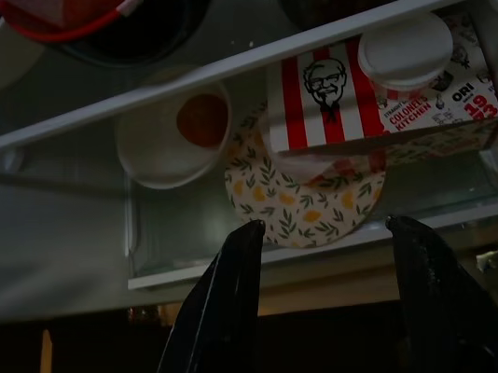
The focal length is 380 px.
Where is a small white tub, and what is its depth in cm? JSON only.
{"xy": [405, 49], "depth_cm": 29.1}
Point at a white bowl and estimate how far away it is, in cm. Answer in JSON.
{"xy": [172, 139], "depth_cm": 46.5}
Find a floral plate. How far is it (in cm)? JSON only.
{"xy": [302, 200], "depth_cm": 41.1}
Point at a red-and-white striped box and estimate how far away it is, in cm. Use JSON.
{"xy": [367, 102], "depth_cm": 31.1}
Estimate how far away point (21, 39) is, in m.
0.230
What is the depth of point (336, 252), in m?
0.404
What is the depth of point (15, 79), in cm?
24.8
